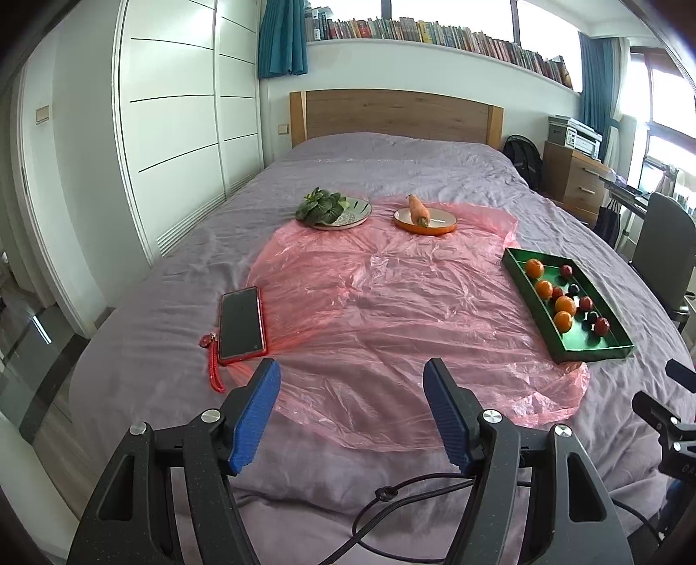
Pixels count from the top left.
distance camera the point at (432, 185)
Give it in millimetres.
That's 963 millimetres.
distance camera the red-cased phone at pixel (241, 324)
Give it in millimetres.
That's 398 millimetres.
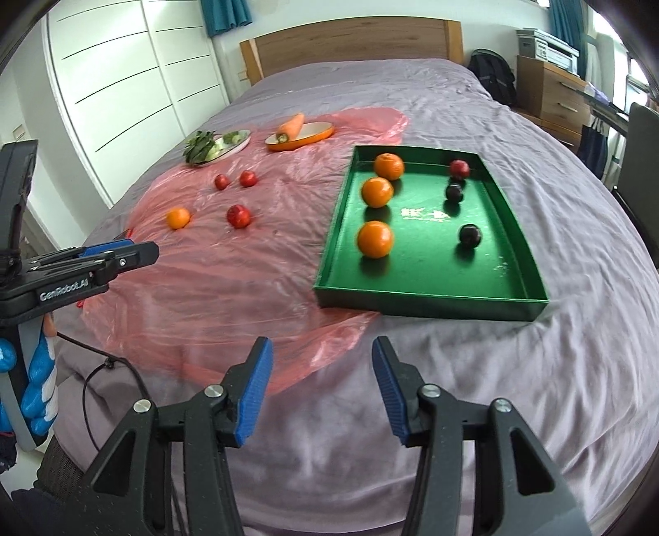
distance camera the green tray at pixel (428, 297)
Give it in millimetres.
That's 193 millimetres.
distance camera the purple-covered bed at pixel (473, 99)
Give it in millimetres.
That's 724 millimetres.
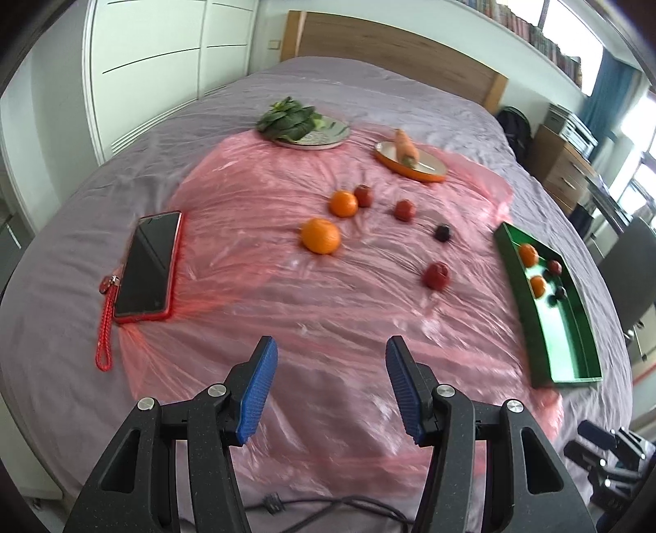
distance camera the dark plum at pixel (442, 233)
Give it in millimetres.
That's 336 millimetres.
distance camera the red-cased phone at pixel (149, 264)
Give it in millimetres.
That's 238 millimetres.
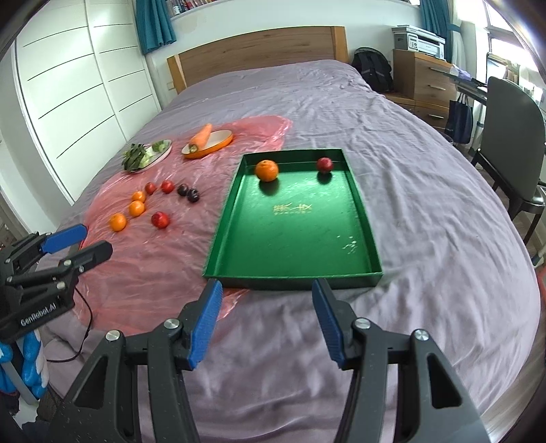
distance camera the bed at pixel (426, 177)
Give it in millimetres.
That's 332 millimetres.
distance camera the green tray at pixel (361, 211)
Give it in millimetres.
That's 298 millimetres.
